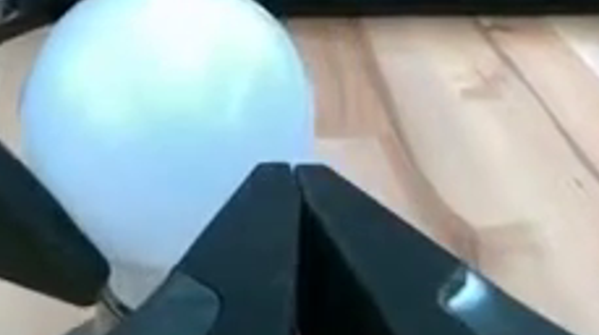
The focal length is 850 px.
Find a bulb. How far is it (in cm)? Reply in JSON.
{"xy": [166, 87], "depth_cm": 16.6}
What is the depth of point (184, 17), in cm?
17.5
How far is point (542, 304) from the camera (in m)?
0.310
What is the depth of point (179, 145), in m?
0.164
